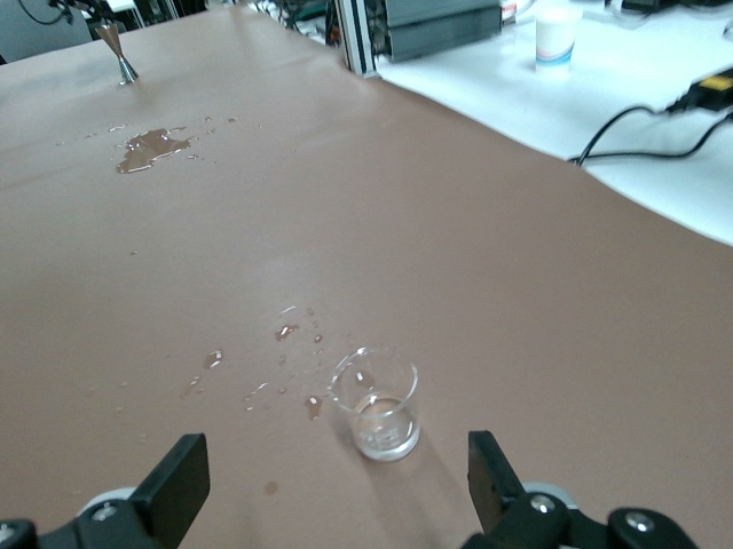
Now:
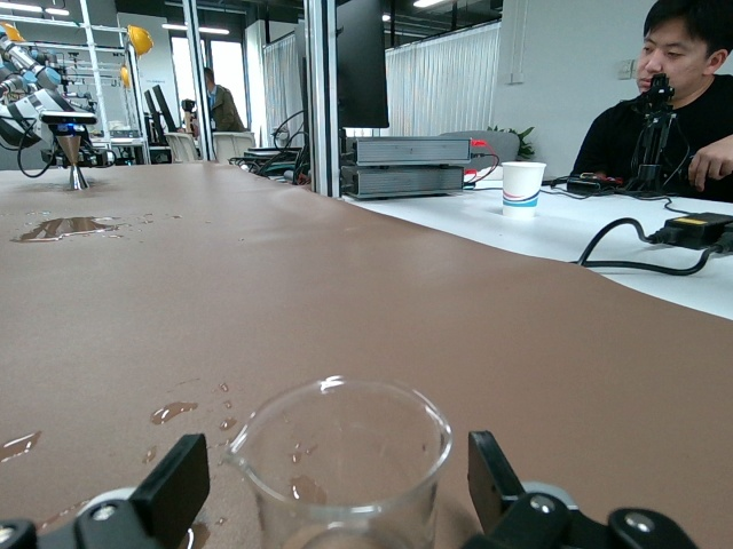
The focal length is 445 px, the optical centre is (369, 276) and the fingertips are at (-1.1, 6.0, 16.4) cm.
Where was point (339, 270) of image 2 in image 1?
[378, 186]
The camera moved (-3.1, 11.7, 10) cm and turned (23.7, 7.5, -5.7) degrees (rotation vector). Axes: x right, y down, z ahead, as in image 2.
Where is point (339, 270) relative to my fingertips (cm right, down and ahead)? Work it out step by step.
Match in image 1: (378, 186)
Lens distortion: small
Without the rotation = (378, 186) rotated by (-23.7, -7.5, 5.7) degrees = (318, 371)
Shift in y = 371 - 270 = 101 px
Pixels from centre = 371 - 276 = 95 px
Depth = (focal length · move down - pixels from centre · move ahead) / shift = (445 · 11.7 - 95 · 10) / 101 = (5206.5 - 950) / 101 = 4256.5 / 101 = 42.1 cm
Right of the camera = (x - centre x) · depth / focal length = (339 - 369) · 42.1 / 445 = -2.8 cm
Down from the camera = (y - centre y) · depth / focal length = (270 - 276) · 42.1 / 445 = -0.6 cm
Offset = (right, down, depth) - fingertips = (-2.8, -0.6, 42.1) - (-1.1, 6.0, 16.4) = (-1.7, -6.6, 25.7) cm
Would closing now pinch that exact spot? no
